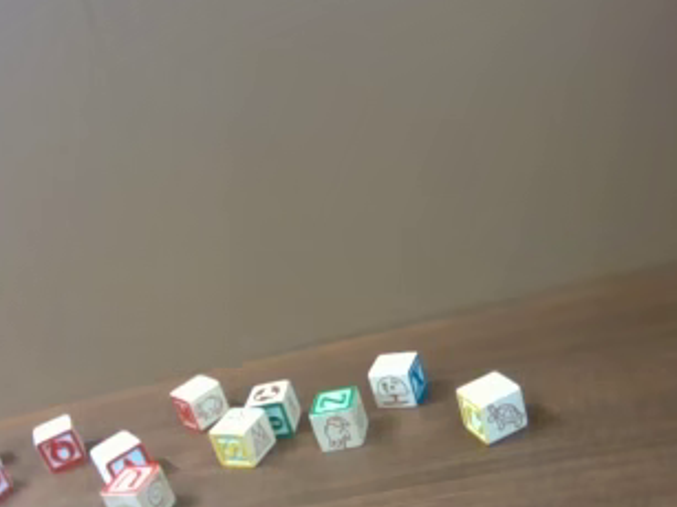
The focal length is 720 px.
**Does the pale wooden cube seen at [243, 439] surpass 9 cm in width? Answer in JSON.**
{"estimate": false}

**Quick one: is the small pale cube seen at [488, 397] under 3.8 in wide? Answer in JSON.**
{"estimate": true}

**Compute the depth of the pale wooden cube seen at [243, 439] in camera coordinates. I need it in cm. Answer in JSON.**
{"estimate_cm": 48.4}

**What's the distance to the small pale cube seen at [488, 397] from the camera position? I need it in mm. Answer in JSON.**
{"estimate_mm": 439}

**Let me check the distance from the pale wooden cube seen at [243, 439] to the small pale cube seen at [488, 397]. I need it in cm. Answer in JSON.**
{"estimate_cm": 16.8}

